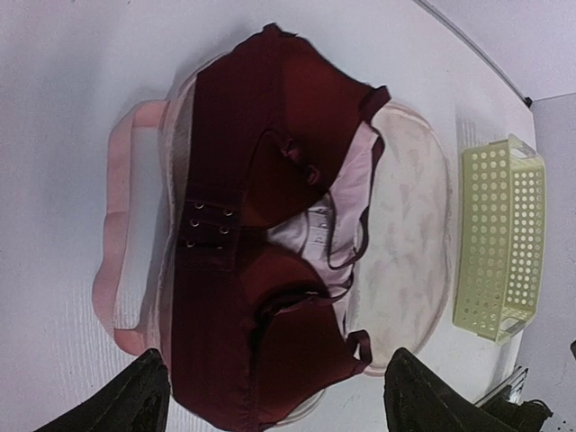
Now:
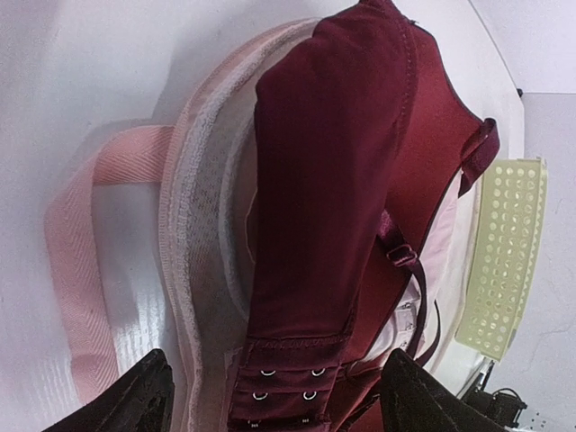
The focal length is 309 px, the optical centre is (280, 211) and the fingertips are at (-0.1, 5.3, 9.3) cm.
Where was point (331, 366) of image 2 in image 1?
[236, 209]
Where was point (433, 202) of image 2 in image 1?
[342, 145]
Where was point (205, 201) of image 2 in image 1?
[181, 129]
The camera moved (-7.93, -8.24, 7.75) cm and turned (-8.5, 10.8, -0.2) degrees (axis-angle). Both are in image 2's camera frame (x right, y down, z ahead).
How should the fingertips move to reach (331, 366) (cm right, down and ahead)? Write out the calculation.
In image 1: (236, 209)
Lens distortion: large, but it has little effect on this depth
Corrected for the turn = (236, 209) rotated by (8.5, -10.8, 0.2) degrees = (173, 161)
Parallax in y = 161 - 366 = -205 px
Pixels from centre = 161 - 211 = -50 px
Depth = (focal length * move down - pixels from centre * move ahead) / parallax = (309 * (-8.24) - (-50) * 7.75) / (-205) = (-2546.16 - (-387.5)) / (-205) = -2158.66 / (-205) = 10.5 cm
Right of the camera ≈ 1.9 cm
Down from the camera ≈ 5.8 cm
Offset = (right, down, depth) - fingertips = (1.9, 5.8, 10.5) - (-0.1, 5.3, 9.3) = (2.0, 0.5, 1.2) cm
Would the fingertips close on that exact spot? maybe
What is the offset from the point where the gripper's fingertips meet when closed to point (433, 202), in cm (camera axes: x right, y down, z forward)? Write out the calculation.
In image 1: (342, 145)
Lens distortion: too large to triangulate
Depth by eye ≈ 15.5 cm
Right of the camera ≈ 8.4 cm
Down from the camera ≈ -0.5 cm
Offset = (right, down, depth) - fingertips = (8.4, -0.5, 15.5) - (-0.1, 5.3, 9.3) = (8.5, -5.8, 6.2) cm
Would the fingertips close on that exact spot? no
